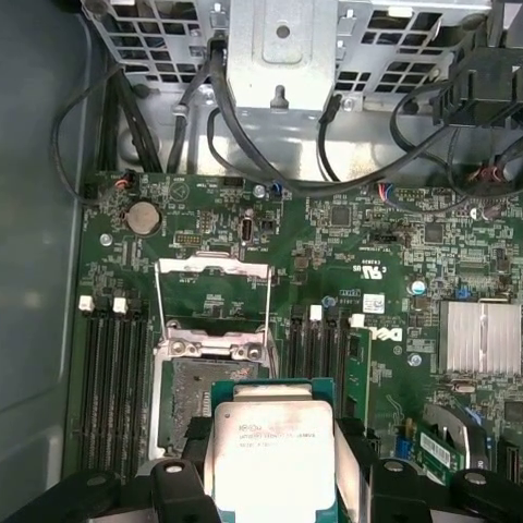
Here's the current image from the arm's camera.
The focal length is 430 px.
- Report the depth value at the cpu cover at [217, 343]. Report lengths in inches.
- Around 10.2 in
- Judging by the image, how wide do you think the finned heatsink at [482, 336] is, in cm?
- Around 4.7 cm
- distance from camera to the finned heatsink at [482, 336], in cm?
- Around 25.3 cm
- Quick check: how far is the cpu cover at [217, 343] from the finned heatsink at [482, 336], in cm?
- Around 15.6 cm
